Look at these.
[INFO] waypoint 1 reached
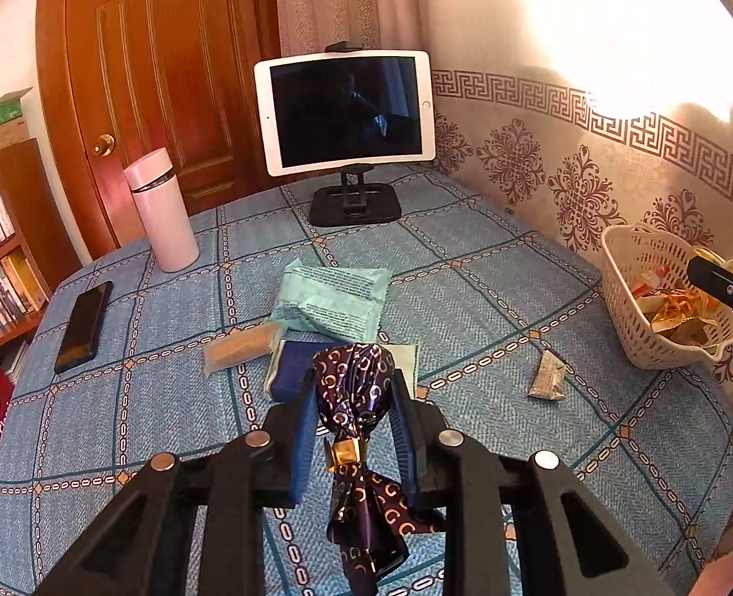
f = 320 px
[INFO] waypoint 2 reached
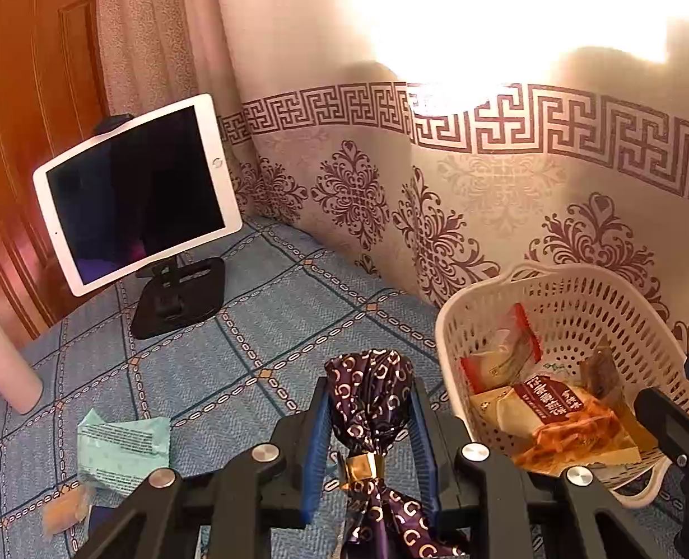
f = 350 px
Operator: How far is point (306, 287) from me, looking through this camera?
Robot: I'd say 16.0 inches.
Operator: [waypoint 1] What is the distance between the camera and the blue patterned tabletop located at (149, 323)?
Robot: Roughly 11.8 inches from the viewpoint.
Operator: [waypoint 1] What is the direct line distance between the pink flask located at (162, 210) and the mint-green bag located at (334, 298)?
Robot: Roughly 10.2 inches.
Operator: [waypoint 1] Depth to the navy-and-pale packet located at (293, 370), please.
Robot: 9.3 inches from the camera.
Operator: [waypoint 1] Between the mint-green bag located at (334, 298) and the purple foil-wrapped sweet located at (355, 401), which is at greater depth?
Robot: The mint-green bag, I'd say.
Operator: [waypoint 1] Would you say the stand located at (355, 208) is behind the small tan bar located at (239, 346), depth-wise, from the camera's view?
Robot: Yes
